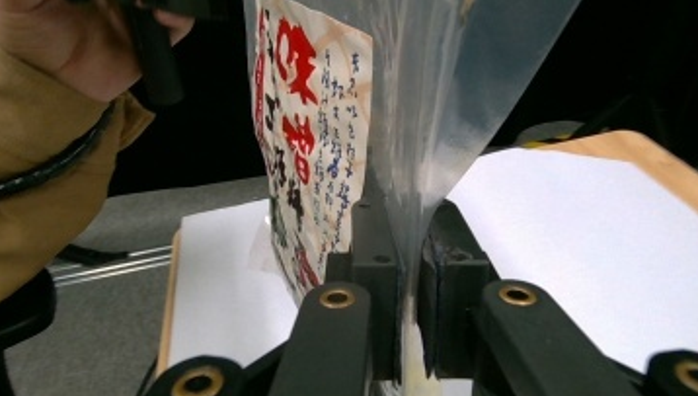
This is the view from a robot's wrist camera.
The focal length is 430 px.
(1) From the viewpoint of this shot, is the surface at (390, 215) under 4 centimetres away?
Solution: no
(2) Checking: how far is the surface at (94, 256) from my camera right now (centimetres)?
Solution: The range from the camera to the surface at (94, 256) is 132.9 centimetres.
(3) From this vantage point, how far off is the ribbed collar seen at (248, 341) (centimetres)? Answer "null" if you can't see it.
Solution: null
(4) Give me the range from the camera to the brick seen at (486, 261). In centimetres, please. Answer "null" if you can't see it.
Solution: null
(5) camera to the table seen at (576, 229) distance pls
In centimetres, please. Answer "null" if you can't see it.
Solution: The camera is separated from the table seen at (576, 229) by 40.1 centimetres.
